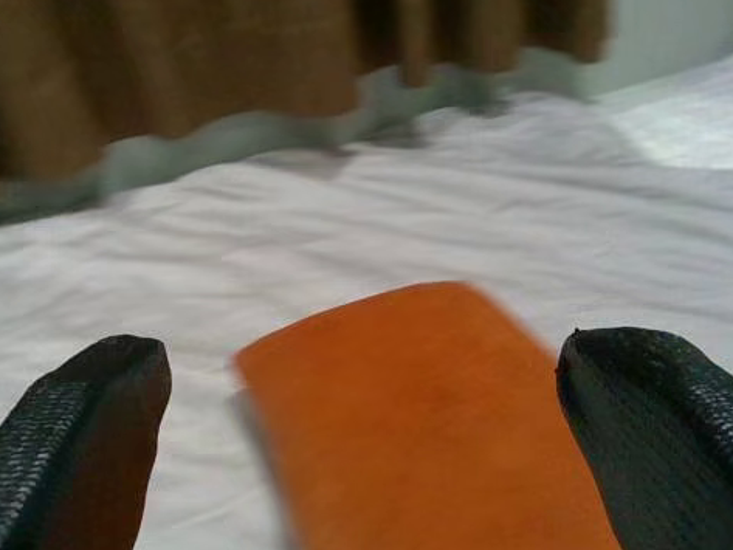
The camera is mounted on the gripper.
Depth estimate for the pillow at (445,443), please. No need to be exact.

0.35 m

How far back from the lens is the spot at (315,169)? No need to be exact.

0.90 m

What's the depth of the spot at (289,349) in this frame? No need to be exact.

0.47 m

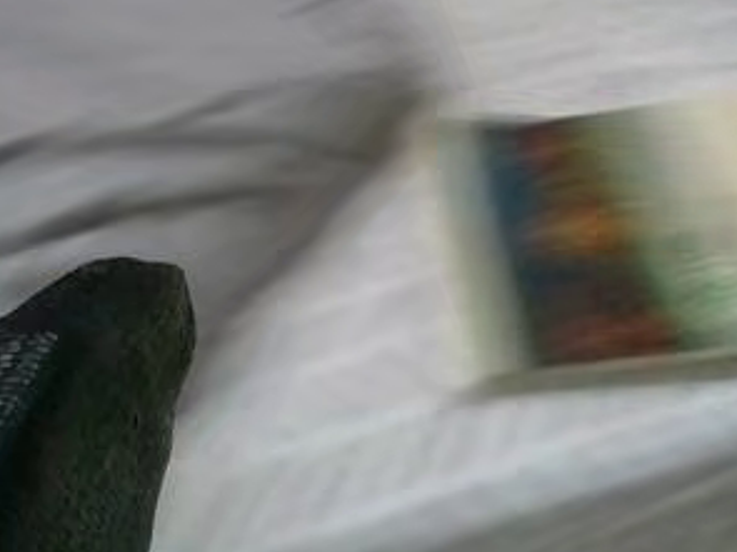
Depth estimate for the spot at (678,448), please. No need to be exact.

0.39 m

How far back from the lens is the spot at (633,96)? No need to be exact.

0.59 m

What's the depth of the spot at (181,365) in this frame? No need to be exact.

0.11 m

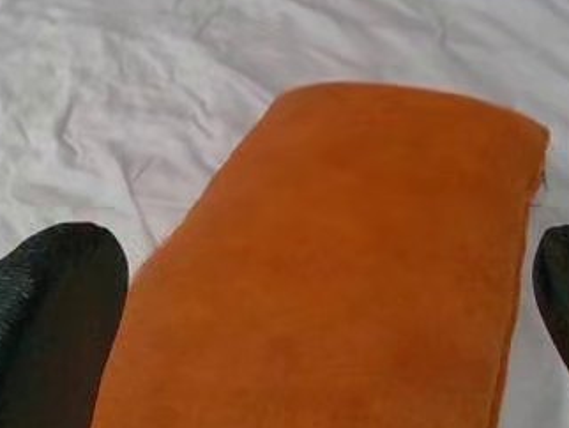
Depth estimate for the spot at (449,216), please. No need to be exact.

0.40 m

How far back from the lens is the orange pillow at (336,259)? No need to be exact.

0.37 m

What's the depth of the spot at (458,221) in this frame? No need to be exact.

0.40 m

